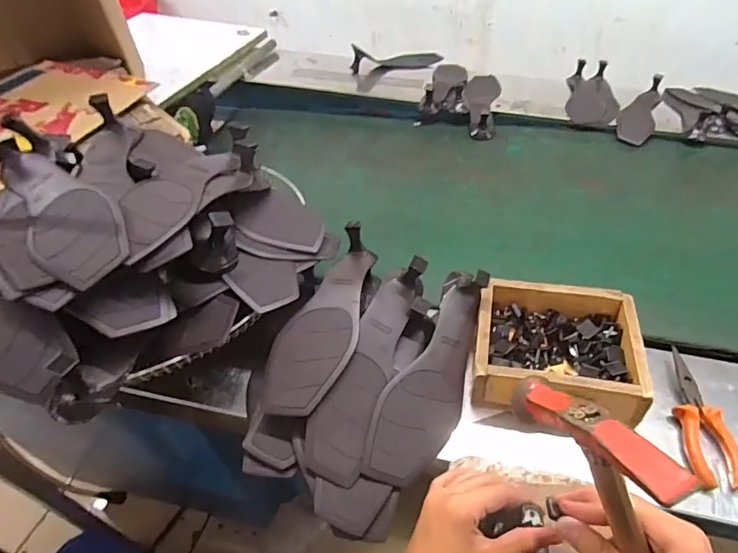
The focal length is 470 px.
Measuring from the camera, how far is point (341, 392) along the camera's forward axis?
0.492 meters

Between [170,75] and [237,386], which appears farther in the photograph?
[170,75]

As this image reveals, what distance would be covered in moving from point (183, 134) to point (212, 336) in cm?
45.1

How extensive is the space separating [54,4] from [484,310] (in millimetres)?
1154

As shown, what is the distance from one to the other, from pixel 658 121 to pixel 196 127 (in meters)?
0.953

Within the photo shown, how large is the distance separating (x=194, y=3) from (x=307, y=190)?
5.238 ft

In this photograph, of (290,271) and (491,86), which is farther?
(491,86)

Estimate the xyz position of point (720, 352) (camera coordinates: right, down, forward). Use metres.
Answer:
(0.446, 0.097, 0.548)

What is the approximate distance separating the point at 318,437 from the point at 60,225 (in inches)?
12.73

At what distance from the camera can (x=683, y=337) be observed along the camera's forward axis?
56.9 cm

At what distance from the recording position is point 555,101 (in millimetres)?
1013

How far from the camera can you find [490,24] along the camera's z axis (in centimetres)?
174.9

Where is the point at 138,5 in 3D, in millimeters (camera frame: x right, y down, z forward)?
(-862, -1031, 1938)

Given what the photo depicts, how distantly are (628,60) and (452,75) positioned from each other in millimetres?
994

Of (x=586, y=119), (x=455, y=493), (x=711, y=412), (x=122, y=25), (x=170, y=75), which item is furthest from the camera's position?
(x=170, y=75)

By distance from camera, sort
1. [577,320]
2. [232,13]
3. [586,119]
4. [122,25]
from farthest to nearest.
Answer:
[232,13] > [122,25] > [586,119] > [577,320]

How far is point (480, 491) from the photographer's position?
35.5cm

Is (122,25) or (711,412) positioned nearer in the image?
(711,412)

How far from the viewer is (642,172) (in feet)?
2.768

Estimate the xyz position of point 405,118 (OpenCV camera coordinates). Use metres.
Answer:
(0.090, -0.365, 1.097)

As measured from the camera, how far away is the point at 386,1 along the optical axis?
71.03 inches

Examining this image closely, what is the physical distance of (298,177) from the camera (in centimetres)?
95.2

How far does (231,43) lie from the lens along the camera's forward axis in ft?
4.225
